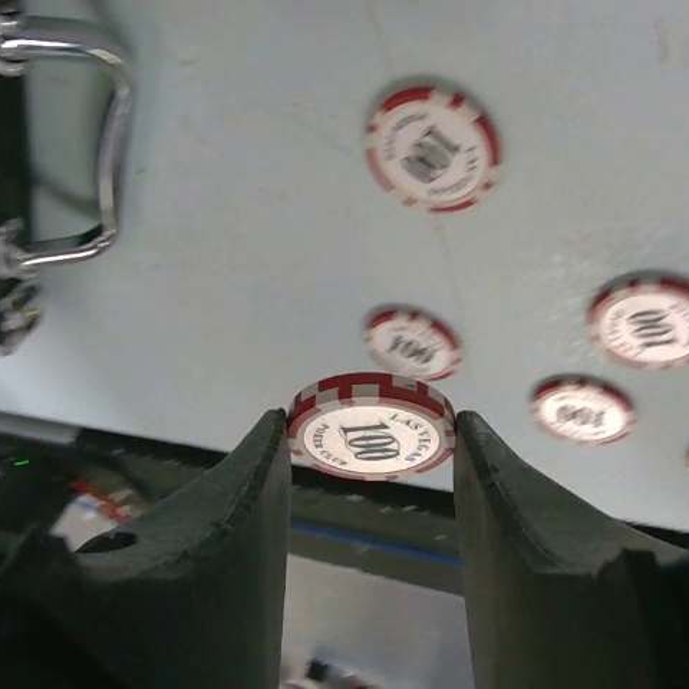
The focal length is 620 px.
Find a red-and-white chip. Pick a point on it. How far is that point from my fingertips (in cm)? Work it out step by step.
Where the fingertips would meet: pixel (375, 420), depth: about 14.9 cm
Red-and-white chip: pixel (429, 135), depth: about 17.5 cm
Forward = object depth - fingertip depth = 17.5 - 14.9 = 2.6 cm
Right of the fingertips: about 1.5 cm
Down from the fingertips: about -7.7 cm
Straight-line distance = sqrt(forward^2 + right^2 + down^2) = sqrt(2.6^2 + 1.5^2 + (-7.7)^2) = 8.3 cm
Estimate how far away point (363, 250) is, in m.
0.222
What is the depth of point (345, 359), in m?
0.277
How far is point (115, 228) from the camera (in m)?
0.250
